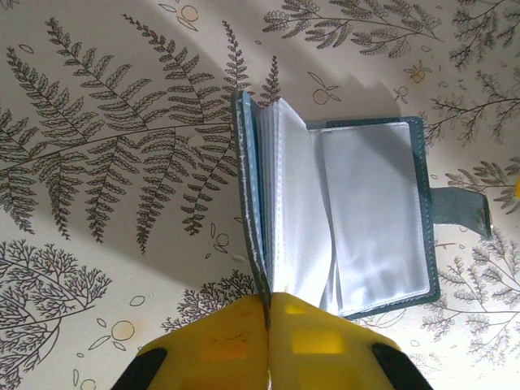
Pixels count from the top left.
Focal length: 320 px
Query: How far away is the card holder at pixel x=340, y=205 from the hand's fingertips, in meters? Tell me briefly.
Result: About 0.080 m.
